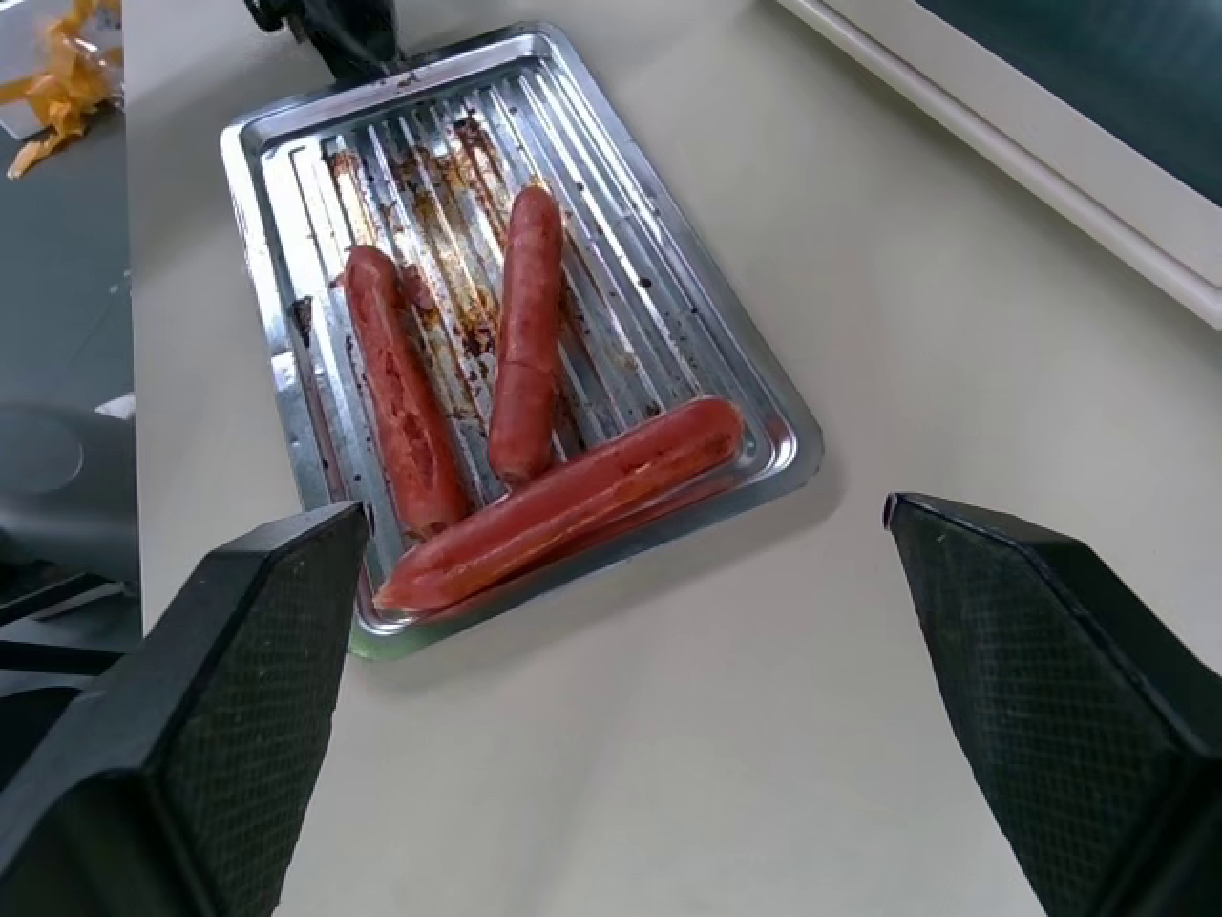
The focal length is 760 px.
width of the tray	148 mm.
